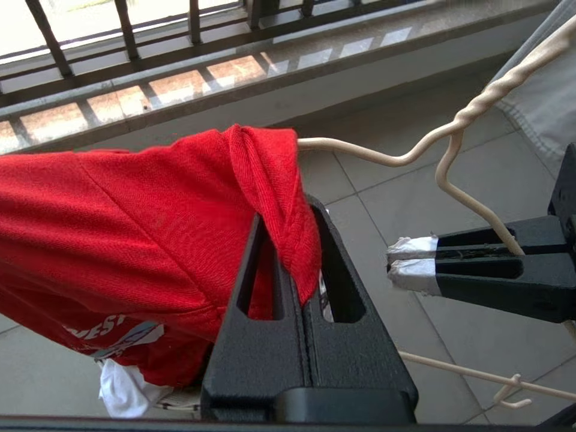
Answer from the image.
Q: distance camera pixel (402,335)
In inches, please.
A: around 39.0 inches
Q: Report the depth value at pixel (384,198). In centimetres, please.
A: around 112.4 centimetres
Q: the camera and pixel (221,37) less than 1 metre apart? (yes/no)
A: yes
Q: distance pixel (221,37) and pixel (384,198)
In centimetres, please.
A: around 60.8 centimetres
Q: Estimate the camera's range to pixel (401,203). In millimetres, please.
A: around 1127 millimetres
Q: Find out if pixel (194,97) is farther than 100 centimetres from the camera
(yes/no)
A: no
